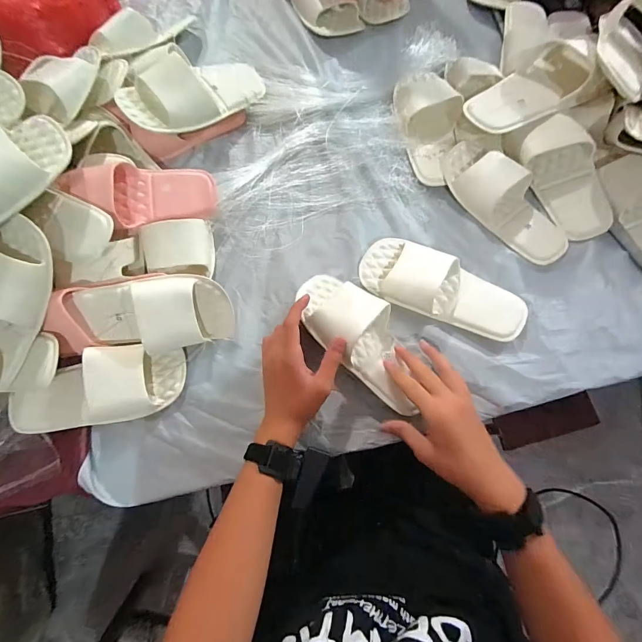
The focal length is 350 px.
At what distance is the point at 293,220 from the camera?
55.9cm

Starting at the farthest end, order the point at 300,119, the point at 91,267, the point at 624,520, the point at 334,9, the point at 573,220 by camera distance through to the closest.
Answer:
the point at 624,520
the point at 334,9
the point at 300,119
the point at 573,220
the point at 91,267

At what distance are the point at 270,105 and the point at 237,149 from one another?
0.325ft

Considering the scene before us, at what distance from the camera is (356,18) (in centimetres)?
67.8

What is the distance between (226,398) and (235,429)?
0.04m

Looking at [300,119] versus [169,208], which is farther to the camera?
[300,119]

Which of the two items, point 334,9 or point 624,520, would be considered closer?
point 334,9

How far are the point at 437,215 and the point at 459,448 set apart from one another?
1.154 ft

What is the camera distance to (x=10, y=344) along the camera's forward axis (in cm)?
44.5

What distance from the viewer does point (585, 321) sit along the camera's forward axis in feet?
1.62

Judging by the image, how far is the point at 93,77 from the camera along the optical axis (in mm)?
521

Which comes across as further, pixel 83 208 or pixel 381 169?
pixel 381 169

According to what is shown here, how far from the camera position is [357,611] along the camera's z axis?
0.34 m

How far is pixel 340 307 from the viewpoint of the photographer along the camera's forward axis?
0.47 m

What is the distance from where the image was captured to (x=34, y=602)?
898 mm

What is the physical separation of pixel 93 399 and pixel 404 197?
1.759 feet

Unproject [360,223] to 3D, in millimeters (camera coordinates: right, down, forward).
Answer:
(62, -154, 549)

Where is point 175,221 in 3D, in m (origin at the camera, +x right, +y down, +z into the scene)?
(-0.216, -0.147, 0.516)

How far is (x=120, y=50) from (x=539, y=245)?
73.6 cm

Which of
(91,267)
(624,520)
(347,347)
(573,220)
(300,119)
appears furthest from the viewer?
(624,520)

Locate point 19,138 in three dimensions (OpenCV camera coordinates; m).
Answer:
(-0.375, -0.227, 0.433)

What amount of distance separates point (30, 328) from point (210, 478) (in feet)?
0.99

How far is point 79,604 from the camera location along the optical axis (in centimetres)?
93.8
